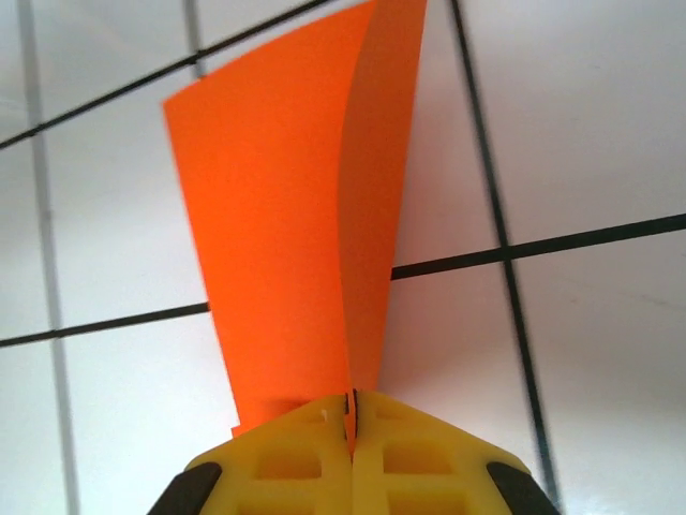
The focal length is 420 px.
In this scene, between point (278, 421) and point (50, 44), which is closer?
point (278, 421)

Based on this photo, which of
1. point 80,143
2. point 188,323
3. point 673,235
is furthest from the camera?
point 80,143

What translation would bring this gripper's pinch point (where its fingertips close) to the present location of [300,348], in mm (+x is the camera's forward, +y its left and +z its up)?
(27, 14, 10)

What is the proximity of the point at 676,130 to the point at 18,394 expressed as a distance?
0.929 ft

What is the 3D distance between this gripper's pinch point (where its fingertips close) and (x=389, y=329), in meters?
0.048

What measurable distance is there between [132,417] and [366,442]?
14.8cm

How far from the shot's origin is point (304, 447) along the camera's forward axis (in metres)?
0.070

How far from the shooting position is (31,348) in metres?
0.204

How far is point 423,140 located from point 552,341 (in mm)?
72

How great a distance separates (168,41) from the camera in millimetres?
175

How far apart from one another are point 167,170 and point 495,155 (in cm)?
12.7

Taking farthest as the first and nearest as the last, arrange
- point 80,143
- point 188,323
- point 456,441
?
point 80,143 → point 188,323 → point 456,441

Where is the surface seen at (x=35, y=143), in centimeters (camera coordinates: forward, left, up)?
(20.6, 15.1, 5.8)

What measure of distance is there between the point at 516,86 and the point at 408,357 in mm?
89

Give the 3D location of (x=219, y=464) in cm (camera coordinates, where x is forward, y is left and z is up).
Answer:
(6.4, 1.9, -3.1)

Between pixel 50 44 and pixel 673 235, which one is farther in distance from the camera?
pixel 50 44

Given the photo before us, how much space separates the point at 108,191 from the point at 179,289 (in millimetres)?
59

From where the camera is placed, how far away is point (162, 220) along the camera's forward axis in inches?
6.86

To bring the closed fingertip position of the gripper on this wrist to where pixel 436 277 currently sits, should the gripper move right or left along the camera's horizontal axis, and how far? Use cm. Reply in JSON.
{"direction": "right", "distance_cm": 2.7}

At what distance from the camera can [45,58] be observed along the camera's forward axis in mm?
205

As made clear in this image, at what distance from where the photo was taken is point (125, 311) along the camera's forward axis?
0.181 m

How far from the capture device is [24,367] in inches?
8.08

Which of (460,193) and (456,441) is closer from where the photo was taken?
(456,441)

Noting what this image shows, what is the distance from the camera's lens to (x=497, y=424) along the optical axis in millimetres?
124

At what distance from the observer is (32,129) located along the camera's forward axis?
0.681ft

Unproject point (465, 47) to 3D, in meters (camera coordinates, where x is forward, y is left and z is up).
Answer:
(0.130, -0.038, 0.066)

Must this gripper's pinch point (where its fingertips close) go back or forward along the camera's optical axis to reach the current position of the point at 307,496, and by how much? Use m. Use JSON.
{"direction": "back", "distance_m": 0.036}
